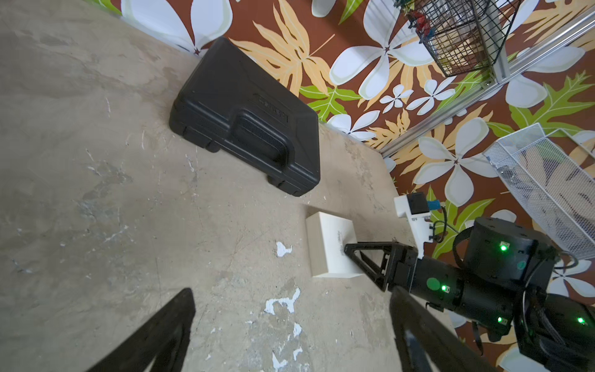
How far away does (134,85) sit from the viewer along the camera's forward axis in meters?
0.277

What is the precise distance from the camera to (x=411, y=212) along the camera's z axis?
0.315 metres

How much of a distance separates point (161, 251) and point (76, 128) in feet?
0.487

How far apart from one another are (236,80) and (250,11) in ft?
0.496

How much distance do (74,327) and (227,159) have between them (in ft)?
0.732

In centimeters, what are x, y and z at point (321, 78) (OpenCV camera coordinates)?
(6.5, -24.2, 51.7)

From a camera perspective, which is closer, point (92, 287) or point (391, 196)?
point (92, 287)

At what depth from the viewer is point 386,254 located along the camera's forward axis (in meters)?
0.320

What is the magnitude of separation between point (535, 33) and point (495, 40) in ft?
0.605

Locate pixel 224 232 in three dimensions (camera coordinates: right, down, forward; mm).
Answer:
(-91, 59, 268)

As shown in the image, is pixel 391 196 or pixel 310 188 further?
pixel 391 196

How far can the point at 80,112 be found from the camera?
8.82 inches

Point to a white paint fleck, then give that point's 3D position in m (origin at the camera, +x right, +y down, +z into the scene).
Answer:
[283,250], at (-0.018, 0.094, 0.314)

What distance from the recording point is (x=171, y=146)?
0.895 feet

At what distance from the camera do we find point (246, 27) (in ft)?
1.278

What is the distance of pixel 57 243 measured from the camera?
173 millimetres

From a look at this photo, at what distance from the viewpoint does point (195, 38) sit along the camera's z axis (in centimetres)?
38.9

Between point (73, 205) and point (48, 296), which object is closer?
point (48, 296)
